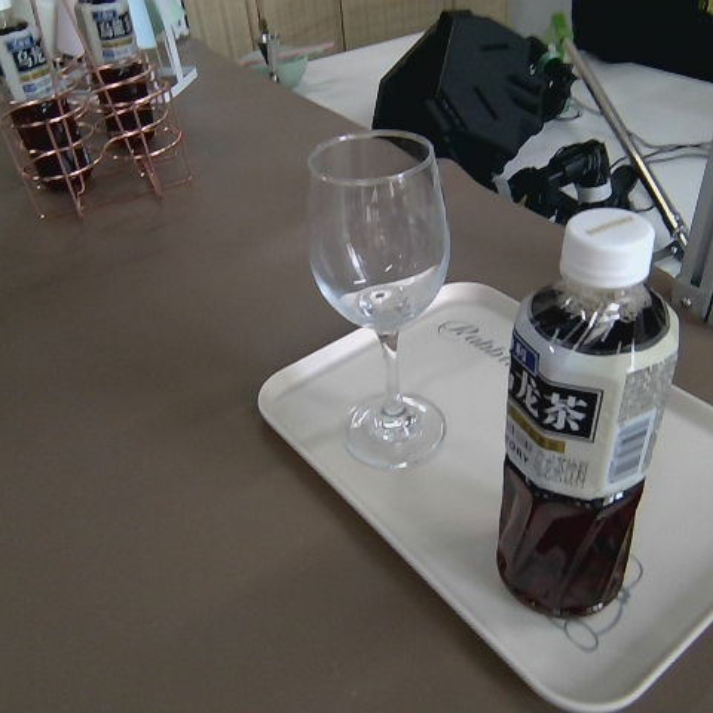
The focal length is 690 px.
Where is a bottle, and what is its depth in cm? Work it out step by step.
Pixel: (596, 334)
Edges: (507, 401), (660, 423)
Span in the image = √((660 − 507)² + (423 − 401)²) = 155 px
Real span ≈ 6.1 cm
Depth = focal length × real span / span in the image = 690 × 6.1 / 155 = 27.2 cm
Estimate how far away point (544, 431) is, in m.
0.28
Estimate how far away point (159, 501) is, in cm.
44.8
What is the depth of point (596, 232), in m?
0.26
